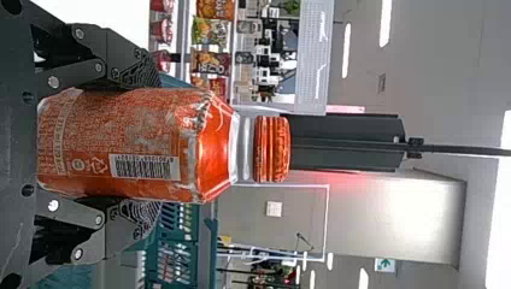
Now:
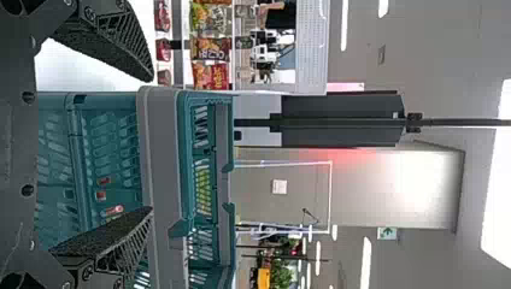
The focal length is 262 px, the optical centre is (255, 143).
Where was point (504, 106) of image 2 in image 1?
[506, 136]
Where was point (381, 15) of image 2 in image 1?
[382, 44]
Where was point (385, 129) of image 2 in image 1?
[385, 153]
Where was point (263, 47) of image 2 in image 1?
[266, 70]
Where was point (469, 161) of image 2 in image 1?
[471, 193]
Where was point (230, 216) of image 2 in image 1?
[212, 233]
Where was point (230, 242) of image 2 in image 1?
[211, 264]
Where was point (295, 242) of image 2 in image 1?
[289, 270]
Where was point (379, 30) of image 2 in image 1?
[379, 60]
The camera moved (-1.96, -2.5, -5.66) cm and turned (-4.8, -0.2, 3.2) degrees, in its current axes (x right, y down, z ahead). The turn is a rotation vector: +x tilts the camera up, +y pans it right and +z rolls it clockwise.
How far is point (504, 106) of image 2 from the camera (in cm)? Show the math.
Match in image 1: (506, 136)
Lens distortion: small
With the camera's turn undone = (506, 136) rotated by (4.8, 0.2, -3.2) degrees = (508, 100)
Shift in y = 100 - 106 = -6 px, too small to triangulate
Depth by eye ≈ 180.3 cm
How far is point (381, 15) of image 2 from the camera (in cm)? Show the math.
Match in image 1: (382, 44)
Lens distortion: small
With the camera's turn undone = (382, 44) rotated by (4.8, 0.2, -3.2) degrees = (381, 10)
Shift in y = 10 - 15 = -5 px, too small to triangulate
Depth by eye ≈ 393.9 cm
